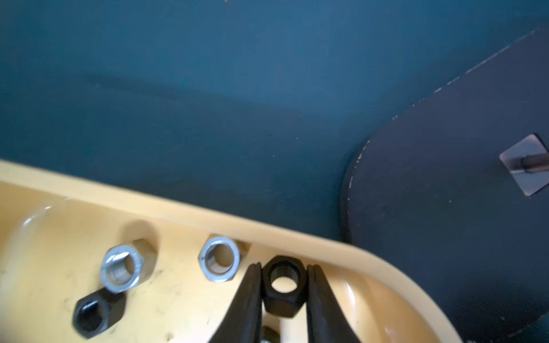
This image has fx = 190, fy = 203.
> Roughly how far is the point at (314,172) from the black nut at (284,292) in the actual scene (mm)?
75 millimeters.
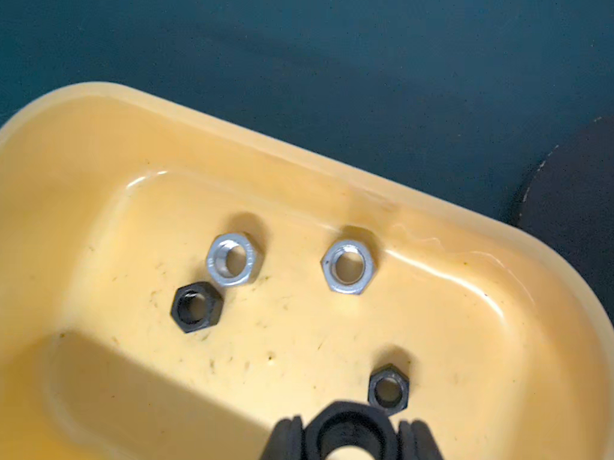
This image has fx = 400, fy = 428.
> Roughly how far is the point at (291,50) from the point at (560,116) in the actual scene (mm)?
149 millimeters.
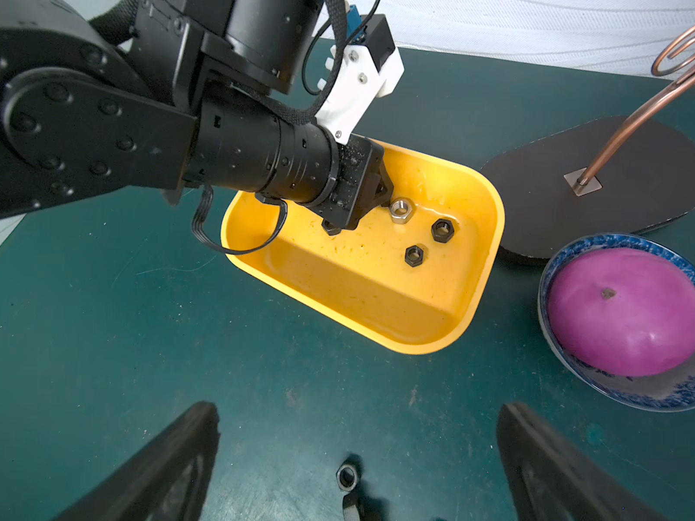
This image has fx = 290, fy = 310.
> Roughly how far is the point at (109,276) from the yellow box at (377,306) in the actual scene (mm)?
342 millimeters.
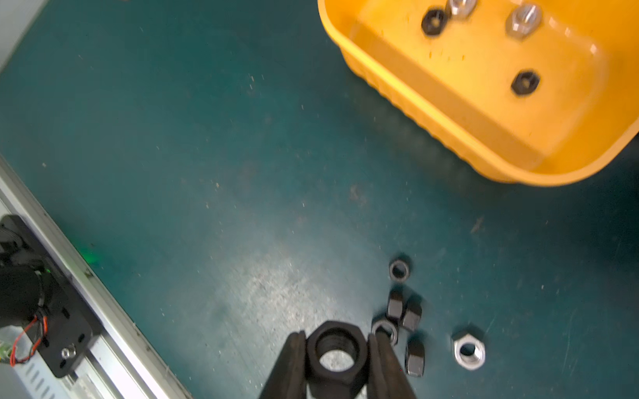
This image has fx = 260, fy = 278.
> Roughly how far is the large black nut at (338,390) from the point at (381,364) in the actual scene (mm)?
15 millimeters.
